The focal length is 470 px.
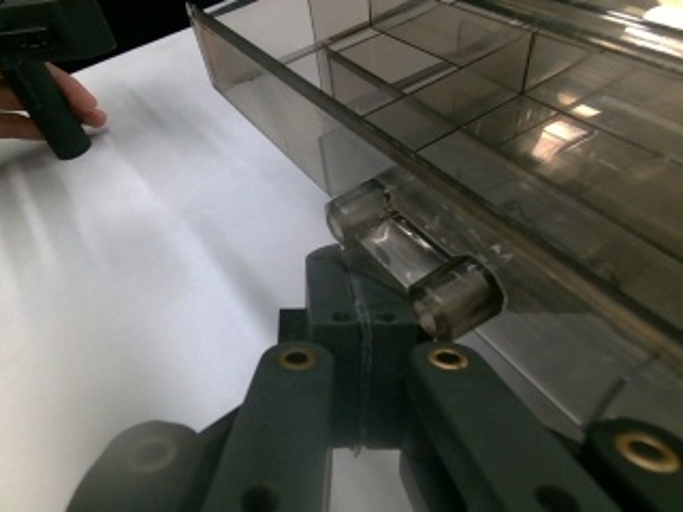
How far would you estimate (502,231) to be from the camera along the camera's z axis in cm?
6.9

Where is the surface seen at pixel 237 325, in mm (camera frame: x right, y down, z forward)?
(-42, 28, 185)

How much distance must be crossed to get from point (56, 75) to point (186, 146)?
0.294 feet

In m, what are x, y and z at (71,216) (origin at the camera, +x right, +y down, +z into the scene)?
(-0.150, -0.022, 0.245)

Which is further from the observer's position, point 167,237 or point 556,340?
point 167,237

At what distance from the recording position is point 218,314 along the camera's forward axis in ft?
0.620

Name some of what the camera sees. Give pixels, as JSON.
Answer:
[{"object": "box", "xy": [532, 118]}]

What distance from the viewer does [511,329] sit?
0.080 m

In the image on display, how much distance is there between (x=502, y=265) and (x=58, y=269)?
220 mm

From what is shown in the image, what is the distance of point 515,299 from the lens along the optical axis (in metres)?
0.075

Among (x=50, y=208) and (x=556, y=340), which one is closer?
(x=556, y=340)

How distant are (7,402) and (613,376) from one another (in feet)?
0.670

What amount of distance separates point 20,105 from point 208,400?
0.245 metres

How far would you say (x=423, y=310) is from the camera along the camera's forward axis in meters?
0.079

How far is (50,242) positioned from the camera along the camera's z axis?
233mm

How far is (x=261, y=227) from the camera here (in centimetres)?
22.0

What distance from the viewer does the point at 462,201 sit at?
0.243 feet

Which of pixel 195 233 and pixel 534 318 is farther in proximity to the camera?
pixel 195 233
